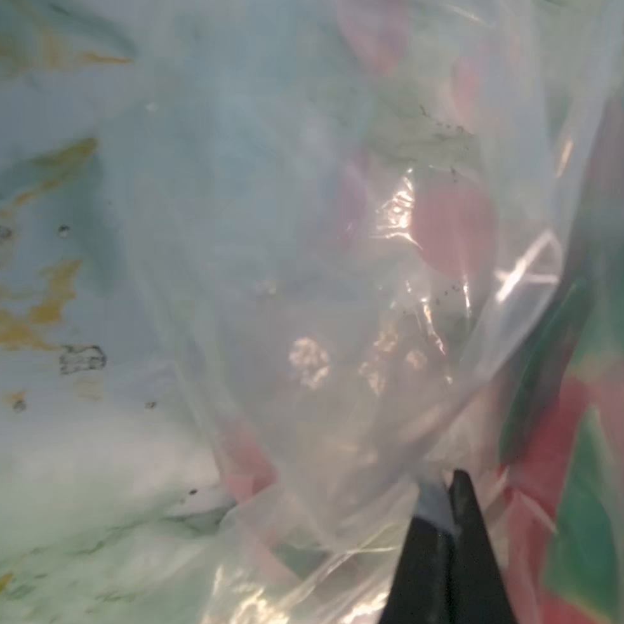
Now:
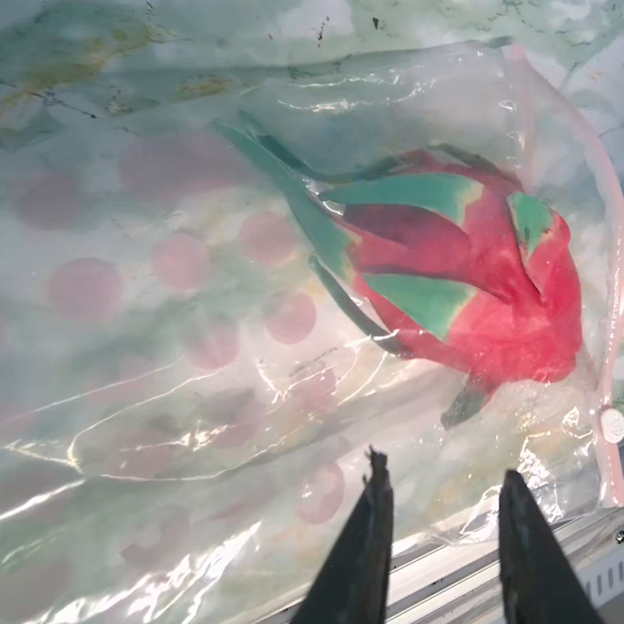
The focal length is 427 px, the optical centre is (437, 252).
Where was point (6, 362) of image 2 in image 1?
[261, 351]
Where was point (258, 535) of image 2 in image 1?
out of view
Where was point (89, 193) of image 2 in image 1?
[438, 122]
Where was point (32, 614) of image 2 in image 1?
out of view
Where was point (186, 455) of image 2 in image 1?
hidden
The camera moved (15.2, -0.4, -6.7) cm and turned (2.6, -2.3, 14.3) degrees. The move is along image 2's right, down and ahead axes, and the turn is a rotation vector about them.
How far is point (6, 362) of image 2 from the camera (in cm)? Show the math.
Match in image 1: (261, 351)
Lens distortion: small, but non-square pixels can throw off triangulation
Estimated depth ≈ 18.4 cm
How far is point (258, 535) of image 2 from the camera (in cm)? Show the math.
Match in image 1: out of view, so can't triangulate
Estimated depth ≈ 23.4 cm
